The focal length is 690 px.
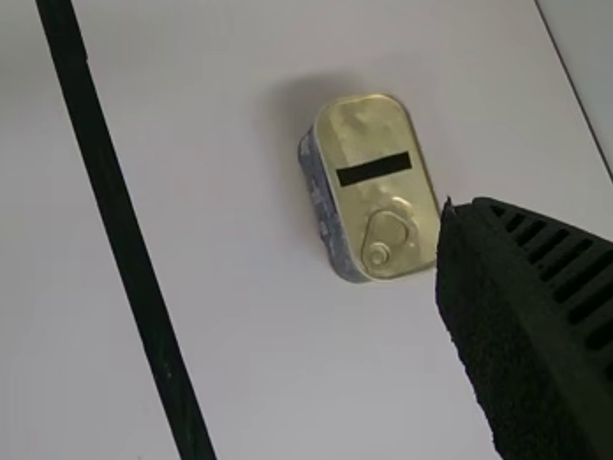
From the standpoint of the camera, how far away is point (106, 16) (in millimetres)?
393

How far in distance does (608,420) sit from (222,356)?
0.324 meters

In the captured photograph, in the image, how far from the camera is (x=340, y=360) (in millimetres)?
400

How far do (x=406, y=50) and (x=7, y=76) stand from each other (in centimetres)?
24.4

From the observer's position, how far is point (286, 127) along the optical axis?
0.413 metres

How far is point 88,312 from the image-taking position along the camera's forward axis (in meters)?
0.366

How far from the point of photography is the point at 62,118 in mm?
378

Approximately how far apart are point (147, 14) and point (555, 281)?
0.359 m

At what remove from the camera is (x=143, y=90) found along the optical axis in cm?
39.3

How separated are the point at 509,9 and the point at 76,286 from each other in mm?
334

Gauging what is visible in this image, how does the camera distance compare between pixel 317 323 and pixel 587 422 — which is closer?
pixel 587 422

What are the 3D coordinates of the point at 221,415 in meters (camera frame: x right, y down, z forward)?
(-0.046, 0.099, 0.377)

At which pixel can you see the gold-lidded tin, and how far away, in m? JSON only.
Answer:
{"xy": [376, 187], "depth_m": 0.373}

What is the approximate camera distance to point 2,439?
346 mm

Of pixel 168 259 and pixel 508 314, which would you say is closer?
pixel 508 314

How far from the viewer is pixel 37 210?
14.44 inches

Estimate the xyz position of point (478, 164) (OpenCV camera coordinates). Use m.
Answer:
(0.107, -0.042, 0.444)
